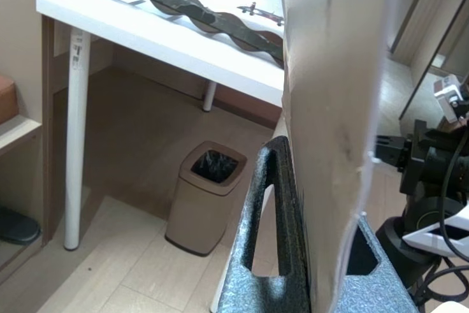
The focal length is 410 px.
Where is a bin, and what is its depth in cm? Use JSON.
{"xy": [203, 196], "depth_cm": 117.7}
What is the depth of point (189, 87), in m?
2.082
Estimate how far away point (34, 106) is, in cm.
91.1
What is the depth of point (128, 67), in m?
2.116
